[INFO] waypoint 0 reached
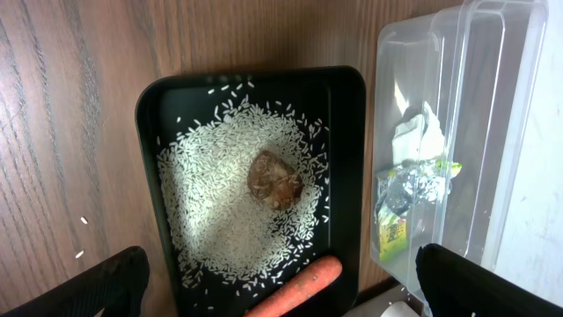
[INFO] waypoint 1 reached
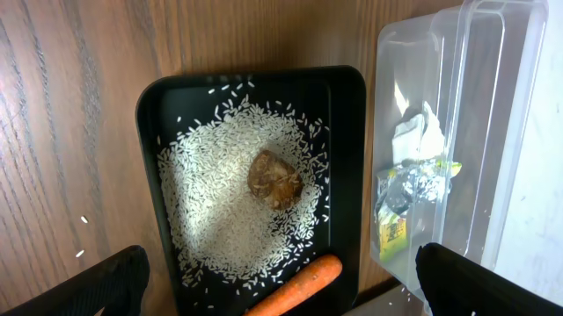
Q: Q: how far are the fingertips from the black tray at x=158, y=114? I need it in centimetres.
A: 16.4
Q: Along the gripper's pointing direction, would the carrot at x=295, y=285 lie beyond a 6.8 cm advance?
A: yes
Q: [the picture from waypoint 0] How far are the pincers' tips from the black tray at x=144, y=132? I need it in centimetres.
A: 15.8
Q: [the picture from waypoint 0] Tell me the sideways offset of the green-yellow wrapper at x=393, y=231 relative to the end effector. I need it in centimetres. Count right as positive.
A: 14.1
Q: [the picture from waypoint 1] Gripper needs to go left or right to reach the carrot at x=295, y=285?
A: right
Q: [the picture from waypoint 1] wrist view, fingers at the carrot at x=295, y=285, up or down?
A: down
